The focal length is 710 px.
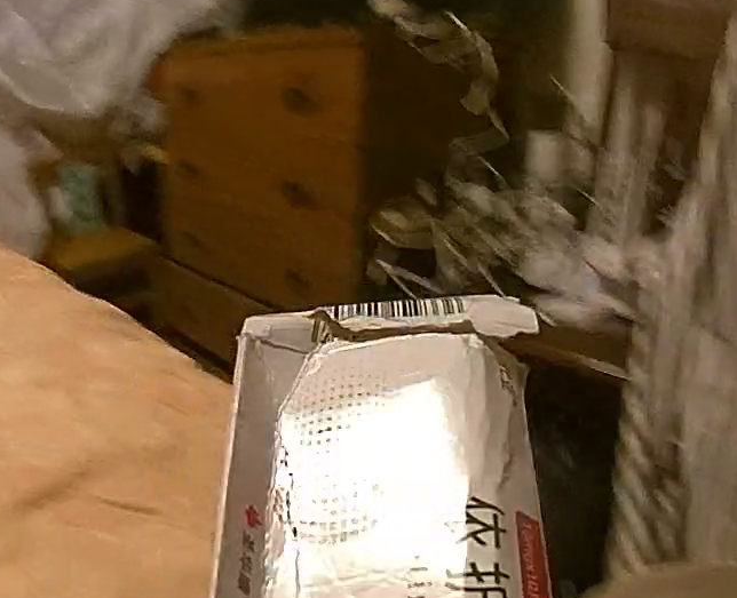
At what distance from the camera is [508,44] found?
124.9 cm

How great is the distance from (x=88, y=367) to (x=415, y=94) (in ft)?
2.732

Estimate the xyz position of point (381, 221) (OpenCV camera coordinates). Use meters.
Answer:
(0.023, -0.139, 1.243)

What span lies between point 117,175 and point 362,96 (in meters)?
1.116

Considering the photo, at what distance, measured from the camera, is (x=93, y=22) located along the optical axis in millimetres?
1896

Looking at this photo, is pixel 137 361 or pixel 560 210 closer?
pixel 137 361

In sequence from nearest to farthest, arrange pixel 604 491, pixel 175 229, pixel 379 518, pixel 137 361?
pixel 379 518 → pixel 137 361 → pixel 604 491 → pixel 175 229

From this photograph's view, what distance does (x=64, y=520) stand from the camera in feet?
1.271

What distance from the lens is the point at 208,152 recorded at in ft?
5.366

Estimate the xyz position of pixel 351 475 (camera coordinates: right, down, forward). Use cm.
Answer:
(-0.3, 2.8, 10.8)

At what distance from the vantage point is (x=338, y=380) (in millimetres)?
124

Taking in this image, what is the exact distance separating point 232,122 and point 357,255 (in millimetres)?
491

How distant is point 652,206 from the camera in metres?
1.086

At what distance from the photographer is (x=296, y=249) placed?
56.61 inches

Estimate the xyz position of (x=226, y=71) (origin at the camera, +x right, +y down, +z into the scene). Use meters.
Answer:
(-0.323, -0.528, 1.522)

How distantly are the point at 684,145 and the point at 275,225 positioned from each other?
2.733 ft

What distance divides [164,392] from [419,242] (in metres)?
0.700

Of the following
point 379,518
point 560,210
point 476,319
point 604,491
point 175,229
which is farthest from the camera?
point 175,229

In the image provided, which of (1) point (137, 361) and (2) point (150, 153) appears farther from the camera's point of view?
(2) point (150, 153)

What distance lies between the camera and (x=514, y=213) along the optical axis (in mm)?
1179

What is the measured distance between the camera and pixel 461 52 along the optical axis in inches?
48.22

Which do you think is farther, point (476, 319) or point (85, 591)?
point (85, 591)

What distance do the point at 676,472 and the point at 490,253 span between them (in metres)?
0.497
